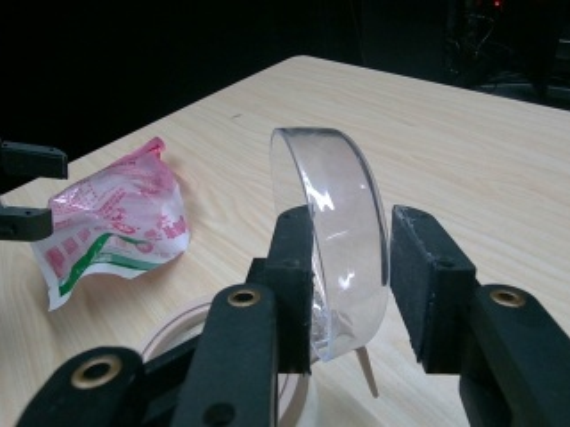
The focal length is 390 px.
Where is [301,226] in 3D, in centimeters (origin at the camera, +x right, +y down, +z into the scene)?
(0.4, 0.3, 9.5)

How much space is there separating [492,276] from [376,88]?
0.361m

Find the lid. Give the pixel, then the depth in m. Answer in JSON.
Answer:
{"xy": [333, 221], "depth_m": 0.101}

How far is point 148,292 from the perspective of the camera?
0.336 meters

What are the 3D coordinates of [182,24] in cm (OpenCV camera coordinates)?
(-30.2, -56.6, 117.8)

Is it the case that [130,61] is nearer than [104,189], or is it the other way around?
[104,189]

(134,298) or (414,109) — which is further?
(414,109)

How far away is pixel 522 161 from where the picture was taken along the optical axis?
1.189 feet

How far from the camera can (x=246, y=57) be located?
142.5 centimetres

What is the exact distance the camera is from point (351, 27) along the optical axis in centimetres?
152.9

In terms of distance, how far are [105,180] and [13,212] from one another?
146 millimetres

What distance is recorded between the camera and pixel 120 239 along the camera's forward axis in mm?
311

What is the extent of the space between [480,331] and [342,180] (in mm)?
57

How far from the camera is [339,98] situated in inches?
21.53

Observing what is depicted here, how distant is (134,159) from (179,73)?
86.2 cm

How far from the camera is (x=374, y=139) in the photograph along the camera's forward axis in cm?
44.7

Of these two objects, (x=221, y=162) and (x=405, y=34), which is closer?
(x=221, y=162)

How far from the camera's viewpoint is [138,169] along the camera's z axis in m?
0.407
